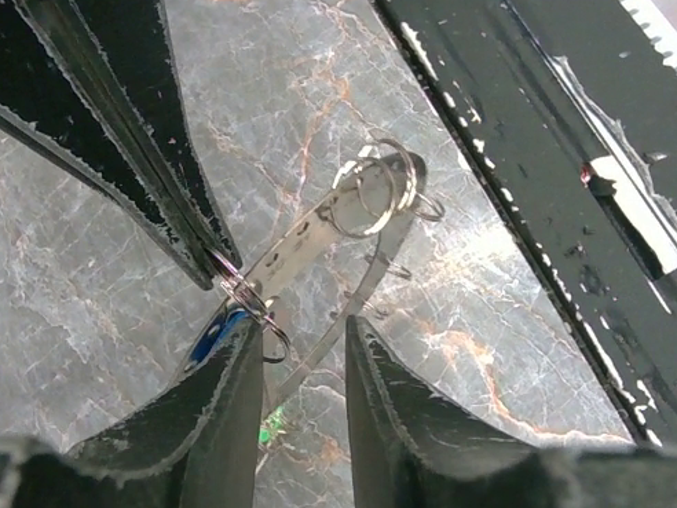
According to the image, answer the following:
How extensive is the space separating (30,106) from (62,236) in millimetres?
299

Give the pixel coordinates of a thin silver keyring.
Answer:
[251,299]

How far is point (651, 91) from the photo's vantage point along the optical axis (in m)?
0.330

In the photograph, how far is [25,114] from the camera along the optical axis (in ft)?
0.302

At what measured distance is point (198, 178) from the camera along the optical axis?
0.390ft

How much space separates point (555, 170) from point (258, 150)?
0.170m

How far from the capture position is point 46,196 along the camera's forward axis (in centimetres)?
37.3

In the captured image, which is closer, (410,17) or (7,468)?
(7,468)

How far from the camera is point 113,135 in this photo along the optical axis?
104 millimetres

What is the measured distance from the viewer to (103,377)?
33.3 cm

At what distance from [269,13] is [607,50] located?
0.206m

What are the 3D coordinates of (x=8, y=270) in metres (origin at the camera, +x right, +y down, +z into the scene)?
(-0.207, 0.010, 0.362)

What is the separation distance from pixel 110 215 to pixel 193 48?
123 millimetres

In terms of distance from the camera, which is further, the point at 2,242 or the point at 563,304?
the point at 2,242

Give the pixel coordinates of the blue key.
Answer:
(212, 335)

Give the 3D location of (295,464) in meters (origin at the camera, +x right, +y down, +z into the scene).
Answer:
(-0.023, 0.108, 0.305)

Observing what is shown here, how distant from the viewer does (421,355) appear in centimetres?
31.1

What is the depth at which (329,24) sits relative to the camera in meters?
0.378

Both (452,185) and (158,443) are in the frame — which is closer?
(158,443)
